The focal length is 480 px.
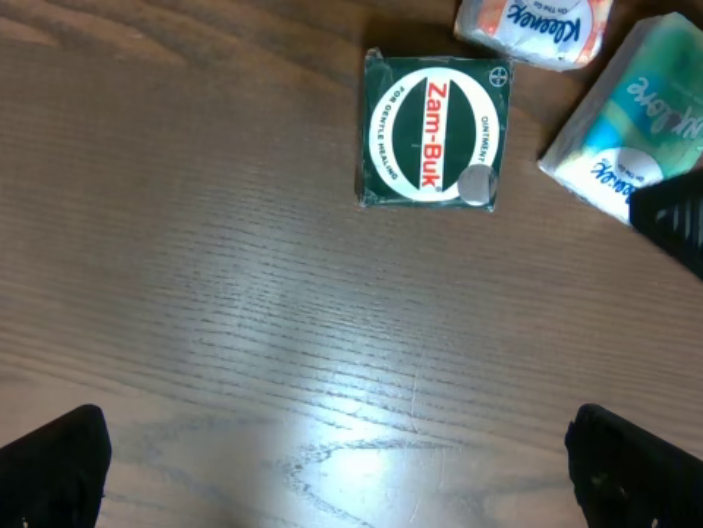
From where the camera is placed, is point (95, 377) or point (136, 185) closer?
point (136, 185)

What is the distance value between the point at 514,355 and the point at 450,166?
114 millimetres

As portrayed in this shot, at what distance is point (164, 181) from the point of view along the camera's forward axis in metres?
0.23

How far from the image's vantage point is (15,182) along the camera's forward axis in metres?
0.23

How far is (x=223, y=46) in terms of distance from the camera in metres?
0.21

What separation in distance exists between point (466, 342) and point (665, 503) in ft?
0.63

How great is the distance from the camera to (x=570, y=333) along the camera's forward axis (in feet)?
0.84

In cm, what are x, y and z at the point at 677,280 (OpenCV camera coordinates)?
(16.6, 0.9, 24.7)

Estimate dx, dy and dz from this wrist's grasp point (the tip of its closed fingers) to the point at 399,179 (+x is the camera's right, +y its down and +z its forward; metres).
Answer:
(0.025, -0.071, 0.113)

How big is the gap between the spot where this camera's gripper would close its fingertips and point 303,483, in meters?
0.21

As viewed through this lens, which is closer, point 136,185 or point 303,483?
point 136,185

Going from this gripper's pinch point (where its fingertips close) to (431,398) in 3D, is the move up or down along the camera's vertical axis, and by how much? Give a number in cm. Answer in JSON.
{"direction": "down", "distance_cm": 4.0}

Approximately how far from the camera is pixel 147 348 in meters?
0.26

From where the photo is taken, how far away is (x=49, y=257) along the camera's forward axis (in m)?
0.24

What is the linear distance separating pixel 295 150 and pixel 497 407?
0.18 m

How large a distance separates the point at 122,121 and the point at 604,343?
10.64 inches

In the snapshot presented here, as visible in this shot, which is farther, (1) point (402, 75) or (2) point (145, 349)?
(2) point (145, 349)

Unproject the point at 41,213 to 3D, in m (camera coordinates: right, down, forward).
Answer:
(-0.158, -0.026, 0.235)

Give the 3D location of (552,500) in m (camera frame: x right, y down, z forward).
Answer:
(0.119, 0.140, 0.284)

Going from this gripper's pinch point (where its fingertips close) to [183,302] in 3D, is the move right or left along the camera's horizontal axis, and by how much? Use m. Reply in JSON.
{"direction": "left", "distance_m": 0.084}

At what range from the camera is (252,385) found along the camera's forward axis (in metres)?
0.26

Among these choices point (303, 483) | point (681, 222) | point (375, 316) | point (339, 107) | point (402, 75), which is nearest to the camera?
point (681, 222)

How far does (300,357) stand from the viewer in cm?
25.8

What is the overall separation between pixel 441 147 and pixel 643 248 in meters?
0.12

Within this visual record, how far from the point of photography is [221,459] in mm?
276

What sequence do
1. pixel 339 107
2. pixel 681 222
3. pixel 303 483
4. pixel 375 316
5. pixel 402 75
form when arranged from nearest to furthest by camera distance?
pixel 681 222 < pixel 402 75 < pixel 339 107 < pixel 375 316 < pixel 303 483

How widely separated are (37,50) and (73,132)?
3.9 centimetres
